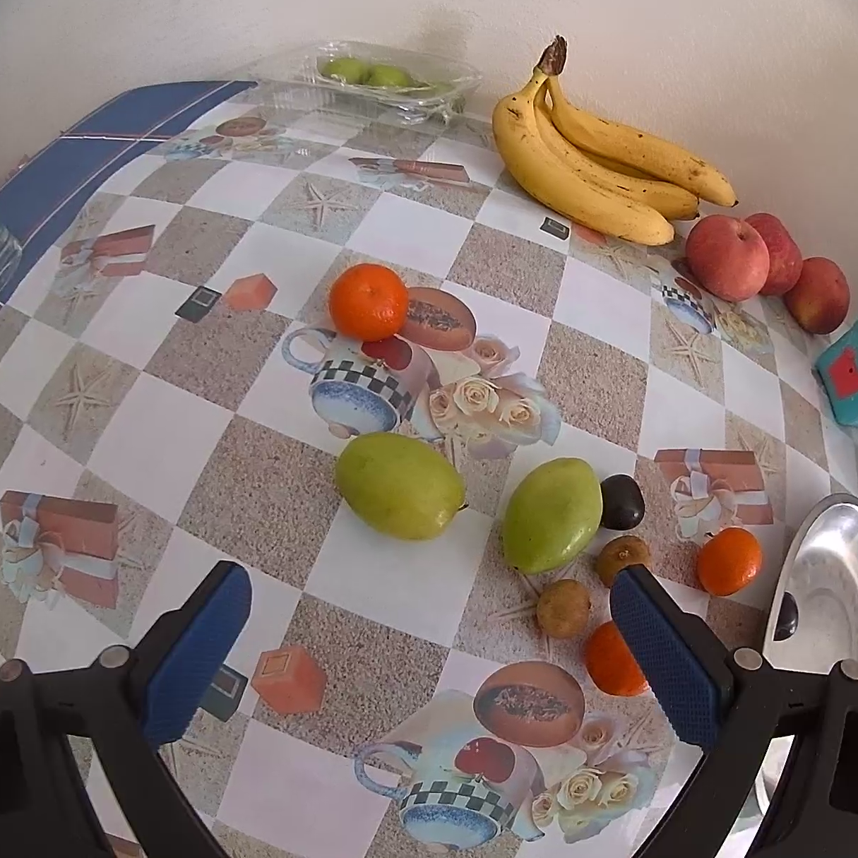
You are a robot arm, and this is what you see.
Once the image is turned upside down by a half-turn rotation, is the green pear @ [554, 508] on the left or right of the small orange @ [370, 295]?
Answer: left
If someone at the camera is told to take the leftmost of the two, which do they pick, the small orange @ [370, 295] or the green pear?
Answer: the small orange
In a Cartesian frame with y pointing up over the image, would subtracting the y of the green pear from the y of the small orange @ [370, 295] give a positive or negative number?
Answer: positive
